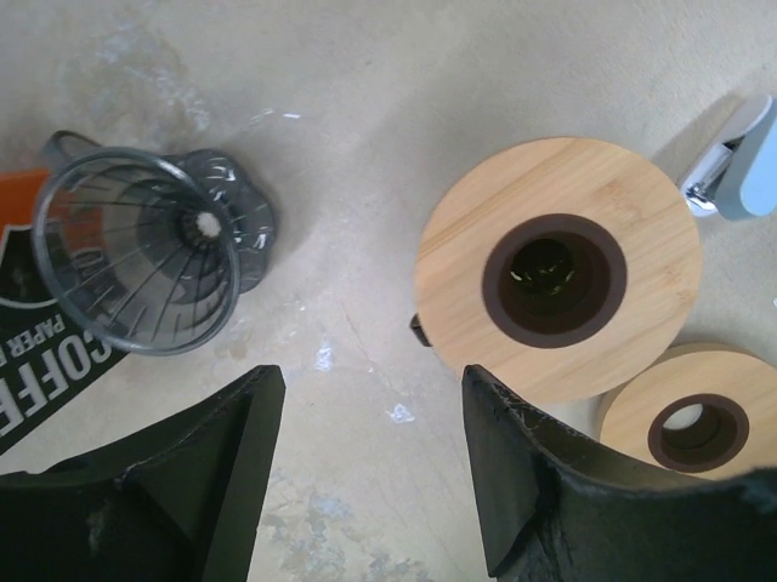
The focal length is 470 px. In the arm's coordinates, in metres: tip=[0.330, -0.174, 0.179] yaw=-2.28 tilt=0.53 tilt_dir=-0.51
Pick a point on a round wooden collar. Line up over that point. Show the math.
Round wooden collar: pixel (560, 260)
Spot straight below the gripper: (407, 255)
Offset right in the image ~ 0.078 m
Offset up in the image ~ 0.017 m
Image right, in the arm's axes = (cos(yaw), sin(yaw)) = (cos(-2.28), sin(-2.28)) = (-0.651, -0.759)
Image up, in the arm's axes = (-sin(yaw), cos(yaw)) = (0.759, -0.651)
Move = offset right * image right + offset up * image up = 0.078 * (-0.651, -0.759) + 0.017 * (0.759, -0.651) = (-0.038, -0.070) m
Goal = tip + move = (0.330, -0.174) + (-0.038, -0.070) = (0.292, -0.244) m
Distance to move = sqrt((-0.038)**2 + (-0.070)**2) = 0.080 m
Lined up to begin with (within 0.02 m)? 0.080 >= 0.02, so no
